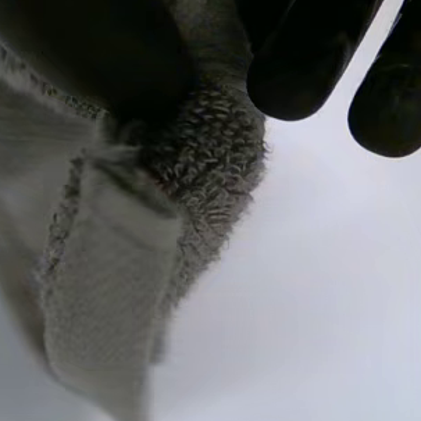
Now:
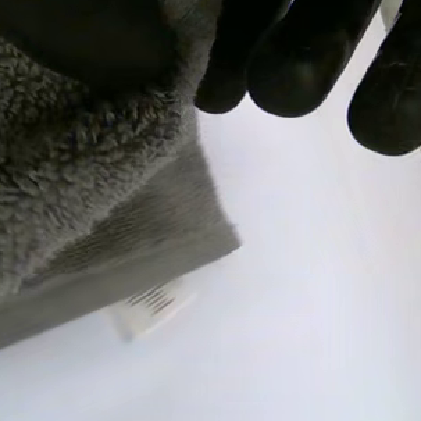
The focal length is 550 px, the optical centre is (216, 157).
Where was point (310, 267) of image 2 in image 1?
[420, 320]
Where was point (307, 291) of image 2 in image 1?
[420, 343]
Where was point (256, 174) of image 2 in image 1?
[361, 239]
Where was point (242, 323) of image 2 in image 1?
[364, 378]
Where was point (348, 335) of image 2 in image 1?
out of view
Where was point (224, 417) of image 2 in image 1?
out of view
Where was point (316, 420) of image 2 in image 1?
out of view
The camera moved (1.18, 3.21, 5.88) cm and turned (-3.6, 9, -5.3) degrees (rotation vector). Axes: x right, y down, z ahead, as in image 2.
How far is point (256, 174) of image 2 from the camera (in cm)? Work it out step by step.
Same point in image 1: (361, 239)
Lens distortion: small
Without the rotation = (361, 239) rotated by (3.6, -9, 5.3) degrees = (265, 211)
Disparity in y = 211 - 174 = 37 px
Pixels from centre = 211 - 157 = 54 px
Depth = (focal length * move down - pixels from centre * move ahead) / disparity = (550 * 3.21 - 54 * 5.88) / 37 = (1765.5 - 317.52) / 37 = 1447.98 / 37 = 39.1 cm
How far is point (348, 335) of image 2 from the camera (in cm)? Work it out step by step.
Same point in image 1: out of view, so can't triangulate
Depth by eye ≈ 39.6 cm
